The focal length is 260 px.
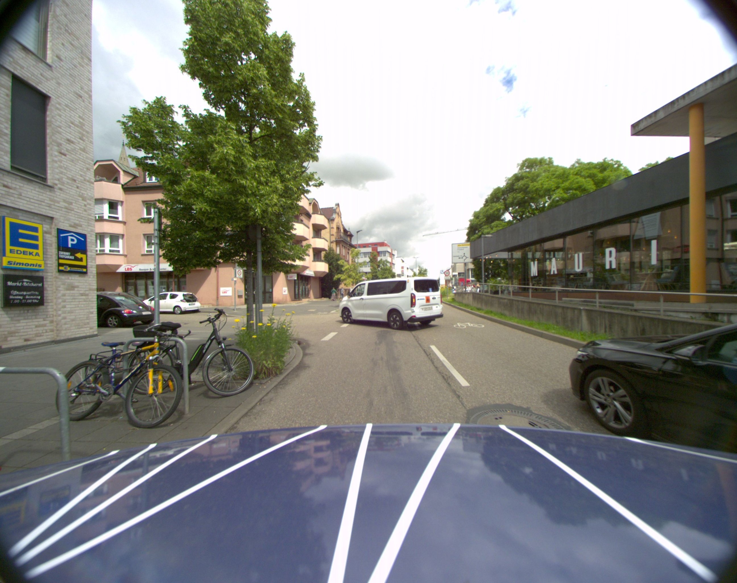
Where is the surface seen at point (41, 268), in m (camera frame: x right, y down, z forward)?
(-8.92, -0.70, 7.03)

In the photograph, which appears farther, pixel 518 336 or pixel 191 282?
pixel 191 282

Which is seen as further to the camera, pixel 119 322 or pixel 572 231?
pixel 572 231

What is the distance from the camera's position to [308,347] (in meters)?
7.78

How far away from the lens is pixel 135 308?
11635 millimetres

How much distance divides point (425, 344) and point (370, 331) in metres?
3.17

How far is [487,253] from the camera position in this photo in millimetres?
19199

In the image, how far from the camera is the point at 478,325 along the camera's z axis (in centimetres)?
1074

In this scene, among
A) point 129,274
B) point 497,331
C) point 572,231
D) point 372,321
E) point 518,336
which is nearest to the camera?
point 518,336

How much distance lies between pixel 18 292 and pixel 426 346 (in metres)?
10.7

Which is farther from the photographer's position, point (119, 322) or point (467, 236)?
point (467, 236)

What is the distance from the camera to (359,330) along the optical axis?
10848 millimetres

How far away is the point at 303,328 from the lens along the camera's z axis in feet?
38.1

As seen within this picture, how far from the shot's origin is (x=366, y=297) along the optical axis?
1101 cm

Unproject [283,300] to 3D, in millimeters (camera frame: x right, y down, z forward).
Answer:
(-7822, 532, 23405)

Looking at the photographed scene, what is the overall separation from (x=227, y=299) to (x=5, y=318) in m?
14.8

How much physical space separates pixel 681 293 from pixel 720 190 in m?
3.09

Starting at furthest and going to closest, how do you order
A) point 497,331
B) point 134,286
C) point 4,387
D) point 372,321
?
point 134,286, point 372,321, point 497,331, point 4,387

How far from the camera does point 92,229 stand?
841 centimetres

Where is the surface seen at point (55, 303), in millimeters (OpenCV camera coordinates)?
(-8931, 252, 7357)

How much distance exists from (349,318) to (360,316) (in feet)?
3.24

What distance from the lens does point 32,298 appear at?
22.2ft

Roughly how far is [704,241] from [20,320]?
60.1 feet
